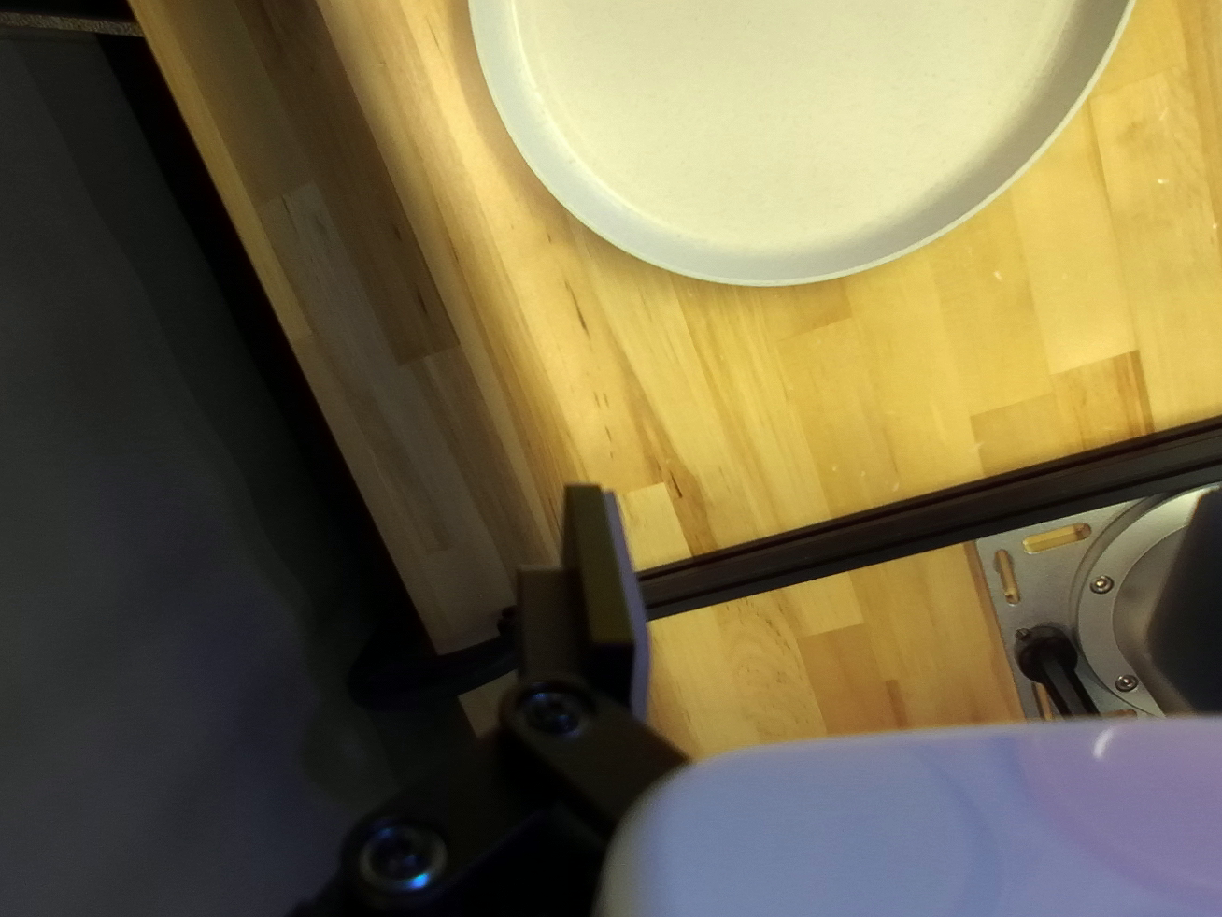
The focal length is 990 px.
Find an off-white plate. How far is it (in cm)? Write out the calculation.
Location: (770, 138)
Edges: (516, 142), (1048, 142)
Size in pixels = 1048 - 516 = 532 px
Actual size ~ 21.4 cm
Depth = focal length * actual size / size in pixels = 990 * 21.4 / 532 = 39.8 cm
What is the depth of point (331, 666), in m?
0.654
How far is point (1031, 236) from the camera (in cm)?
41.4
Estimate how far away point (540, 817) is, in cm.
9.8
